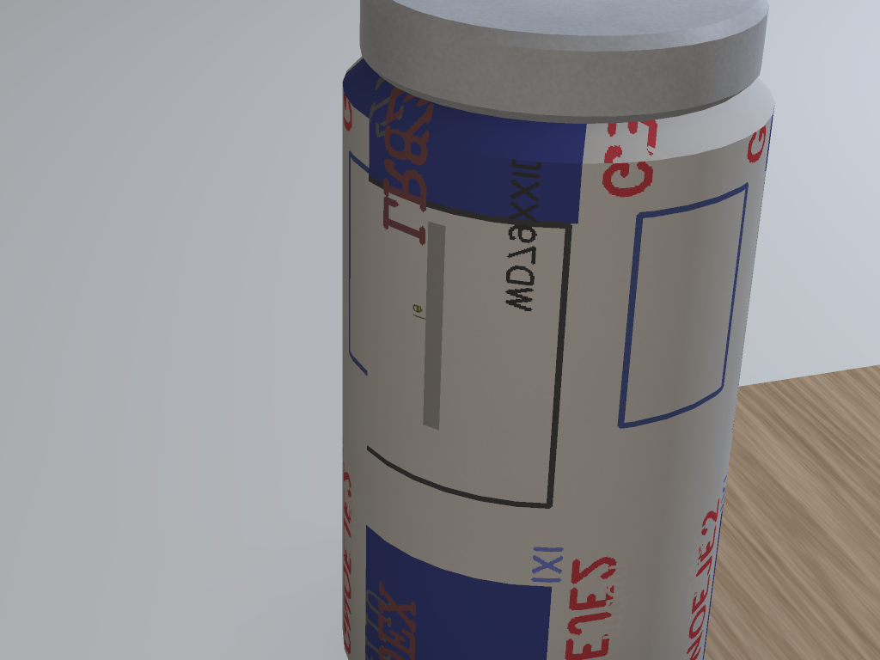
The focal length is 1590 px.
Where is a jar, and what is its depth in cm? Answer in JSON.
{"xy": [544, 320], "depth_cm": 27.4}
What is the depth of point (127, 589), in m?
0.375
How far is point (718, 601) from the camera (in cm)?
37.5
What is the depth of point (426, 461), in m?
0.295
